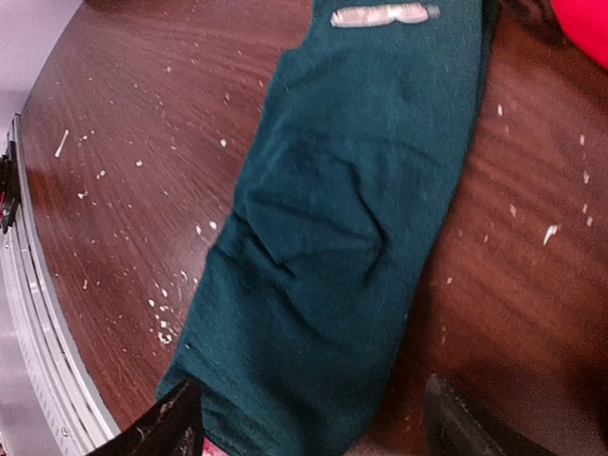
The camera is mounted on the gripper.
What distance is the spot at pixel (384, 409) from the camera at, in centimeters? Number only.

10.4

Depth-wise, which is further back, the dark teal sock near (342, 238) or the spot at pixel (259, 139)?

spot at pixel (259, 139)

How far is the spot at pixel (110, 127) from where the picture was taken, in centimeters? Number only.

21.3

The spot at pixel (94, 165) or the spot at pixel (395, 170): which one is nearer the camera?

spot at pixel (395, 170)

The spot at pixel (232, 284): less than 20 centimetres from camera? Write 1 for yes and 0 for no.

1

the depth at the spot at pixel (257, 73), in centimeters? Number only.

15.3

